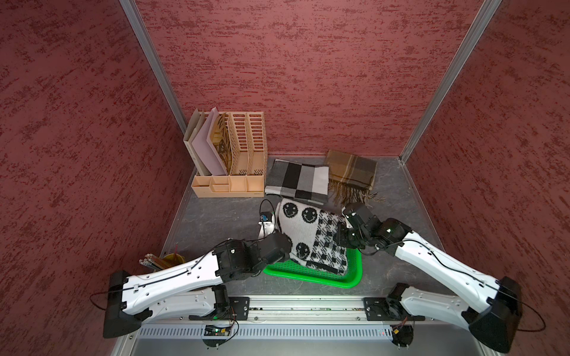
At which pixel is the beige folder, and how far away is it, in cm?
(201, 170), 99.3 cm
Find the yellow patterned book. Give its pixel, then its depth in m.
(220, 140), 1.009 m
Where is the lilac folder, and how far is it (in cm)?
(209, 158), 99.0 cm
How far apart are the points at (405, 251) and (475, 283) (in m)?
0.129
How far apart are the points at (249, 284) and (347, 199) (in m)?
0.574
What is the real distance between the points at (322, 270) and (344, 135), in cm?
70.1
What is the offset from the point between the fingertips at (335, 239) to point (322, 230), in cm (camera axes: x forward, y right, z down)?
1.2, -4.2, -2.8
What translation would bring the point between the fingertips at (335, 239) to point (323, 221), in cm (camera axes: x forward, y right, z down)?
2.9, -3.9, -5.8
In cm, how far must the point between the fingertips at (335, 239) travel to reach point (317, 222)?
9.2
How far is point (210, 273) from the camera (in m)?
0.453
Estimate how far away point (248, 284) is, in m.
0.809
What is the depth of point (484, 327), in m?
0.419
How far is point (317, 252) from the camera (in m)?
0.761
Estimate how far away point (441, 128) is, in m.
0.972
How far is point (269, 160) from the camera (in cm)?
119.8
